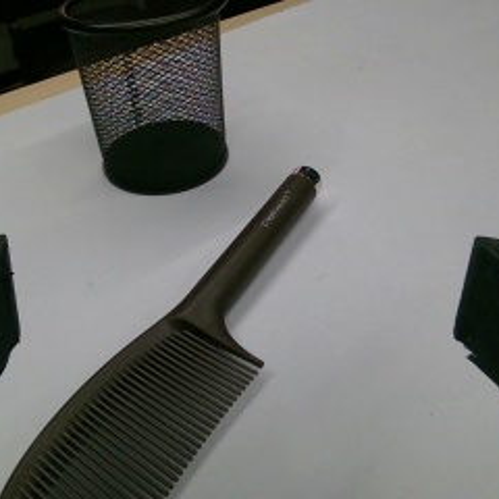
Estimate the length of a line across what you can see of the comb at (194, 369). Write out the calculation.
Physical size ≈ 4.7 cm
Edge pixels: (150, 326), (236, 411)
Size in pixels = √((236 − 150)² + (411 − 326)²) = 121 px
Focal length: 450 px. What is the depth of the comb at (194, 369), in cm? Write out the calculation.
Distance = focal length × physical size / size in pixels = 450 × 4.7 / 121 = 17.5 cm
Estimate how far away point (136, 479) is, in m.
0.147
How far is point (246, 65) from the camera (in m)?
0.405
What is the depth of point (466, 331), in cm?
8.7
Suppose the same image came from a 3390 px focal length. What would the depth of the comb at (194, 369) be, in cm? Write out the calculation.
Distance = focal length × physical size / size in pixels = 3390 × 4.7 / 121 = 131.7 cm
